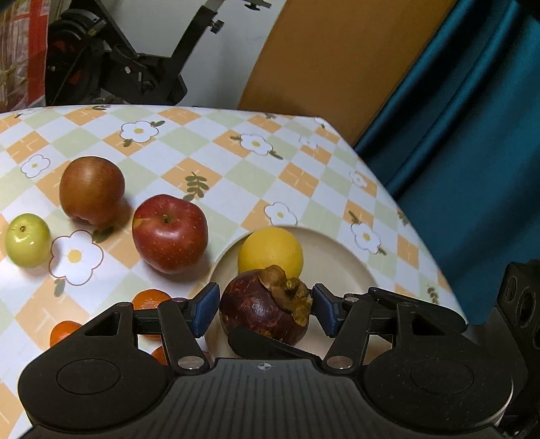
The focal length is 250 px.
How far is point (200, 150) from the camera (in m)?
0.318
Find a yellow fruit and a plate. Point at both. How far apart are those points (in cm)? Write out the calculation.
Yellow fruit: pixel (269, 246), depth ≈ 19.8 cm
Plate: pixel (329, 264), depth ≈ 26.9 cm
Gap in the image plane ≈ 7.1 cm
Depth gap = 26.9 − 19.8 = 7.1 cm
Total distance = √(gap in the image plane² + depth gap²) = √(7.1² + 7.1²) = 10.0 cm
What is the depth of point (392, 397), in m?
0.043
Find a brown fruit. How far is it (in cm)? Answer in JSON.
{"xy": [92, 185], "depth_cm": 16.5}
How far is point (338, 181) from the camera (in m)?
0.402
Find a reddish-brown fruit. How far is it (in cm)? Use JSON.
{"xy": [169, 227], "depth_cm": 17.1}
